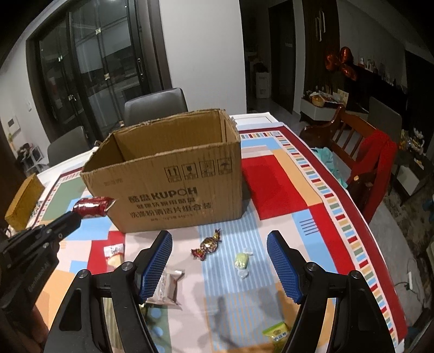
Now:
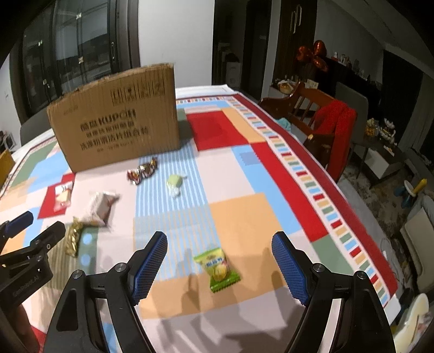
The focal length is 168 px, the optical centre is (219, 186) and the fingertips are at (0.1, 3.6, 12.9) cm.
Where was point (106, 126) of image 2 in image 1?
[161, 201]
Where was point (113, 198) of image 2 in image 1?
[179, 276]
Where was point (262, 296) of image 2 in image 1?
out of view
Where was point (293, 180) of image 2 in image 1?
[345, 248]
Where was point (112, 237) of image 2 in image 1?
[183, 315]
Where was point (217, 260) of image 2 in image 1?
[282, 335]
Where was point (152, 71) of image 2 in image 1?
[217, 148]
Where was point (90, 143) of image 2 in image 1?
[142, 213]
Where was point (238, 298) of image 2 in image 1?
out of view
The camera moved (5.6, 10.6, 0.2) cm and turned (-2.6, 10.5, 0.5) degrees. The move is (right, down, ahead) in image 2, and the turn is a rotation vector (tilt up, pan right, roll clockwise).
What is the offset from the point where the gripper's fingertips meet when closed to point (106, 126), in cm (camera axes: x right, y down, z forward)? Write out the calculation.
Match in image 1: (161, 201)
Lens distortion: too large to triangulate
Depth by eye ≈ 20.7 cm
Right of the camera ≈ -17.9 cm
Down from the camera ≈ -9.5 cm
Offset = (right, down, depth) − fingertips = (-17.9, -9.5, 20.7) − (0.1, 3.6, 12.9) = (-18.0, -13.1, 7.8) cm
Between the fingers? no
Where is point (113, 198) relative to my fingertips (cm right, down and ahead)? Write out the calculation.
Match in image 1: (179, 276)
Lens distortion: too large to triangulate
Depth by eye ≈ 21.5 cm
Right of the camera ≈ -16.0 cm
Down from the camera ≈ 1.7 cm
Offset = (right, down, depth) − fingertips = (-16.0, 1.7, 21.5) − (0.1, 3.6, 12.9) = (-16.1, -1.9, 8.6) cm
Between the fingers? no
